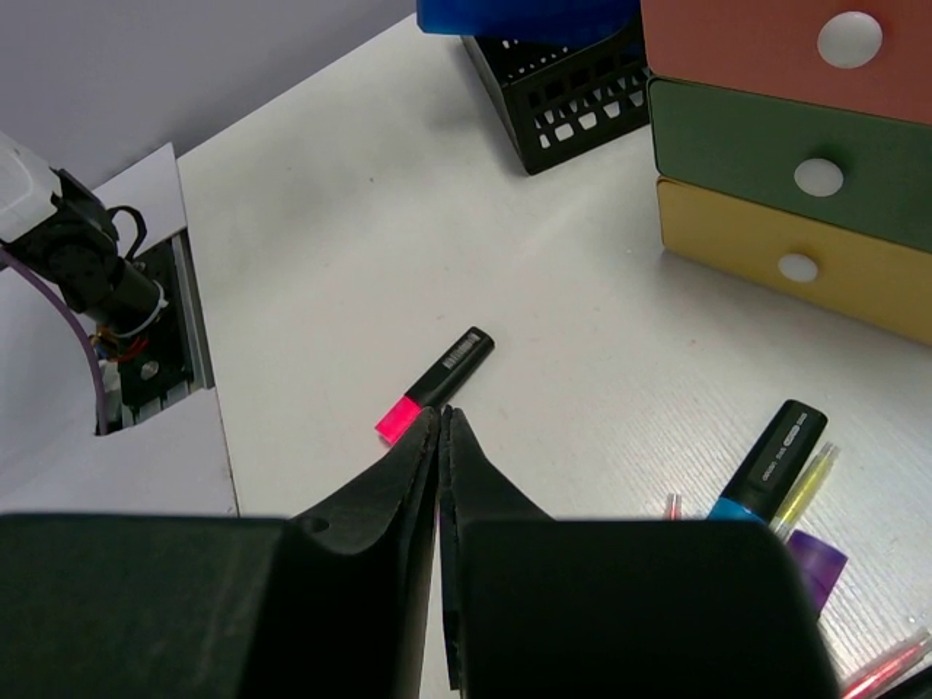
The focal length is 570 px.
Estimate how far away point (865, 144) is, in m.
0.250
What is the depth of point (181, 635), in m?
0.030
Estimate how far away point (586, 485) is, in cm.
35.2
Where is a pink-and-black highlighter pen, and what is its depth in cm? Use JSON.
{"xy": [460, 360], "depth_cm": 41.2}
